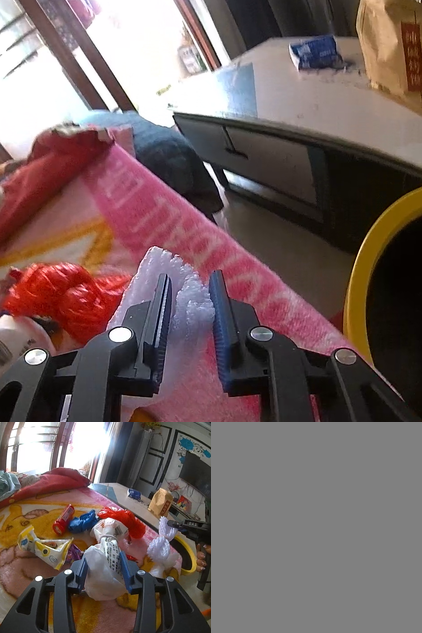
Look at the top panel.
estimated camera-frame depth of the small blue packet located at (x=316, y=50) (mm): 712
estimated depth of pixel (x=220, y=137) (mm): 846
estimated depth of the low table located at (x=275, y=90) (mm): 711
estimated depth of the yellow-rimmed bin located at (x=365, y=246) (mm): 226
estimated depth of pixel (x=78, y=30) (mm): 1207
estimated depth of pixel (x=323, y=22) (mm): 1515
